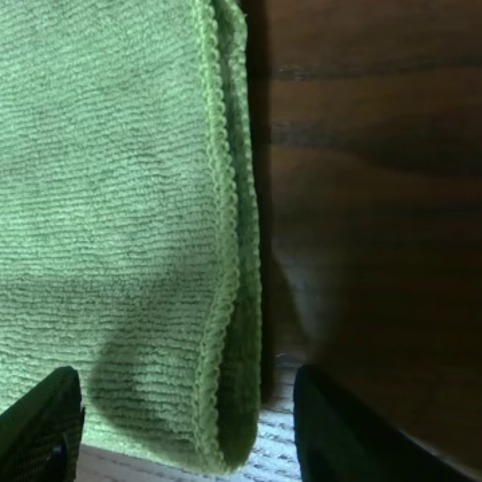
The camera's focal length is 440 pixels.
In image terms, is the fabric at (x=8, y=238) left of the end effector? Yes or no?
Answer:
yes
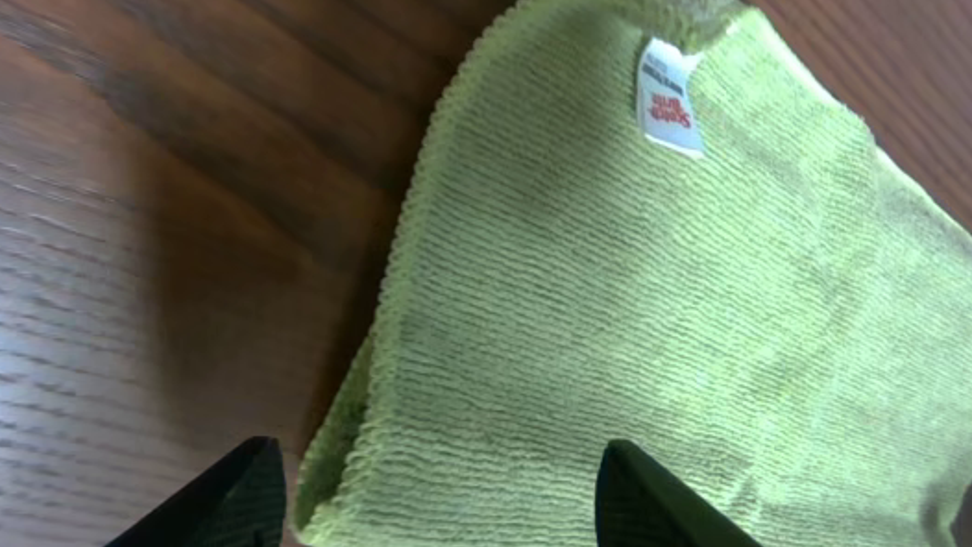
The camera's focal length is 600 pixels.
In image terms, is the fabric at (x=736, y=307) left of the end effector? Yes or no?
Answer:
no
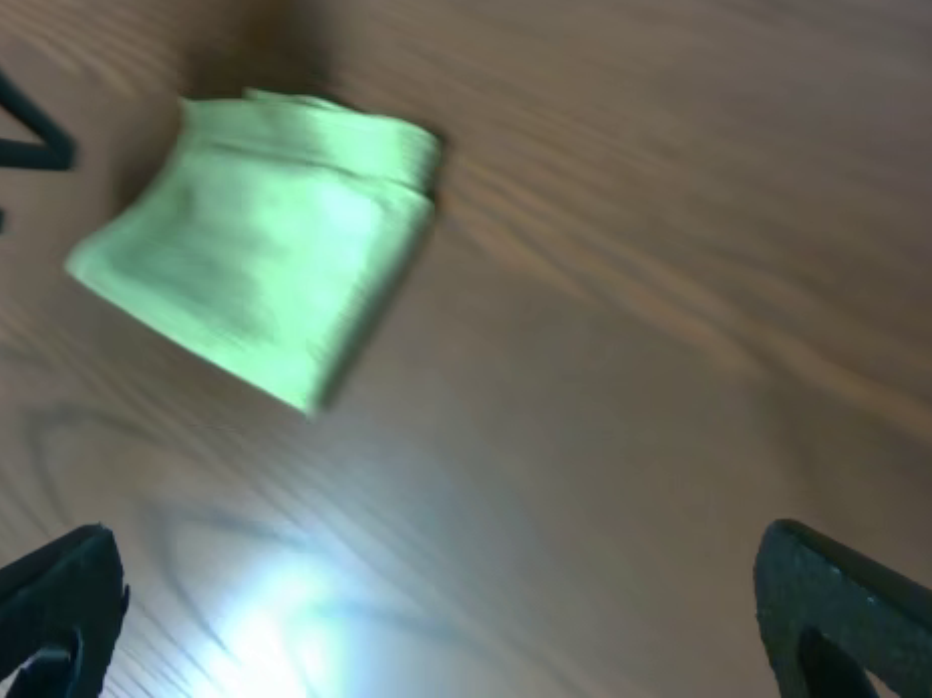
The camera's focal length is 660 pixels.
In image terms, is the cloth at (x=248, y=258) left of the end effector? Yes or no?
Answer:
yes
